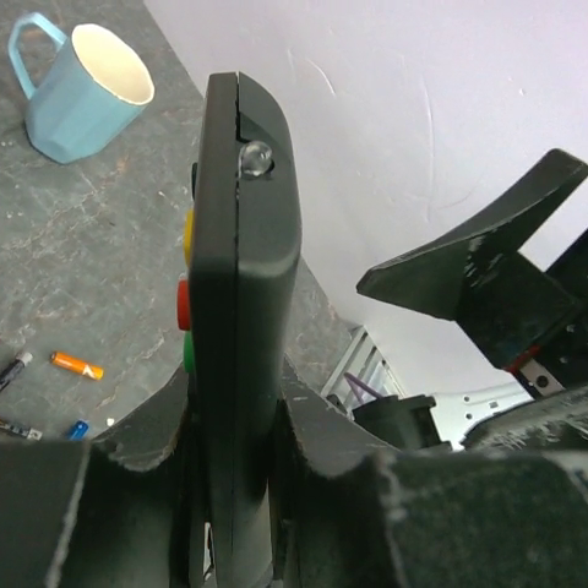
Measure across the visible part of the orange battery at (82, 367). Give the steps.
Physical size ≈ 4.3 cm
Edge pixels: (52, 356), (102, 375)
Size in the image = √((102 − 52)² + (375 − 356)²) = 53 px
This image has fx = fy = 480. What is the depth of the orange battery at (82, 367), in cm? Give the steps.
Distance from the camera = focal length × physical size / size in the image = 480 × 4.3 / 53 = 38.9 cm
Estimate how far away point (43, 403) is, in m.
0.359
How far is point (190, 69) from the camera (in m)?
0.783
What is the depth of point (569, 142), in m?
0.605
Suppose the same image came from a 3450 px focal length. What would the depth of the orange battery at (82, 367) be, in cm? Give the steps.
Distance from the camera = focal length × physical size / size in the image = 3450 × 4.3 / 53 = 279.9 cm
